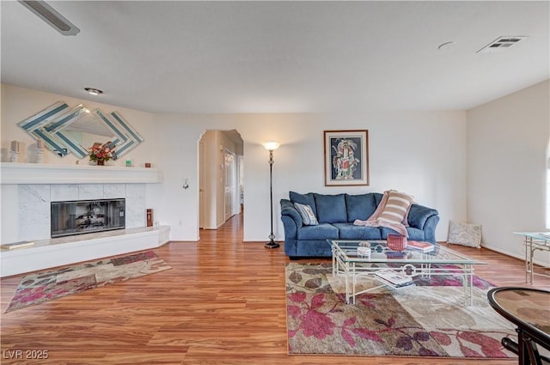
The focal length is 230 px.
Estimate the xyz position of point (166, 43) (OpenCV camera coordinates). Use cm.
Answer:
(-100, -128, 212)

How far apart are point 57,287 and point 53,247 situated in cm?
87

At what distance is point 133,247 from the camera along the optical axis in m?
3.71

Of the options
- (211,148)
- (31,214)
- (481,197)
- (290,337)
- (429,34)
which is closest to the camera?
(290,337)

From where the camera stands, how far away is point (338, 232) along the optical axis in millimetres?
3350

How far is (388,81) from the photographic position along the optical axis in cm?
295

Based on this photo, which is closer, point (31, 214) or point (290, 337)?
point (290, 337)

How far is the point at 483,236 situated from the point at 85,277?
5.87 metres

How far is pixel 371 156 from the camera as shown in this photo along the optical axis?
430 cm

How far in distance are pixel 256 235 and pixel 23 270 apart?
3.16 metres

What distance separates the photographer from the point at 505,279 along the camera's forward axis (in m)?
2.65

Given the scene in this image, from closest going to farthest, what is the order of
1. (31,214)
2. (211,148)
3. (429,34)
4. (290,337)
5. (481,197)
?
(290,337) → (429,34) → (31,214) → (481,197) → (211,148)

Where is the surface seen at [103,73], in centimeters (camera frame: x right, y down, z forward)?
(-203, -129, 272)

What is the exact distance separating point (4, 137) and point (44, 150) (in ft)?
1.31

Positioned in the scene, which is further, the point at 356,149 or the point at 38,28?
the point at 356,149

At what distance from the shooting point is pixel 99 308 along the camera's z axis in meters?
2.09

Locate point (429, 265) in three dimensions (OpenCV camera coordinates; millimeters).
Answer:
(1721, 930, 2568)

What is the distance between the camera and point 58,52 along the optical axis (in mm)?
2285

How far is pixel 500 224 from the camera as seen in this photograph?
356 cm

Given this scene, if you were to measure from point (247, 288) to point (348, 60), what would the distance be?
265cm

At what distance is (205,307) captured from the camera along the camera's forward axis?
2.10 meters

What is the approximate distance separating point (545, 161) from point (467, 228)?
1461 mm
